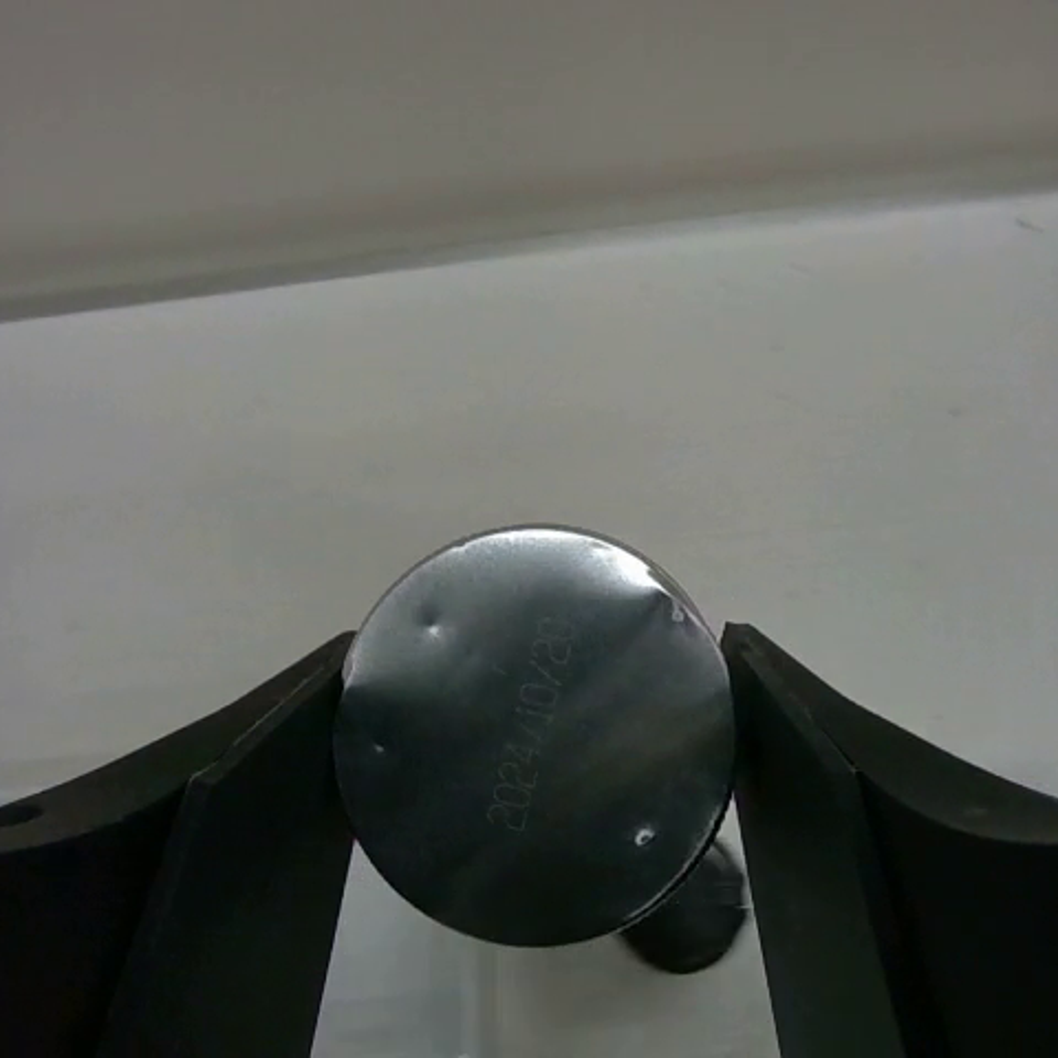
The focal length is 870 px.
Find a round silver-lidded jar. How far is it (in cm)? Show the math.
Pixel: (536, 726)
Edge pixels: (534, 527), (534, 944)
Span in the image = 944 − 527 = 417 px
Physical span ≈ 5.5 cm
Distance = focal length × physical span ÷ span in the image = 870 × 5.5 ÷ 417 = 11.5 cm
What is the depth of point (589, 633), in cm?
11.9
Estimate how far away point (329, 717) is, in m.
0.121
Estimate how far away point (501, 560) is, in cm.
12.3
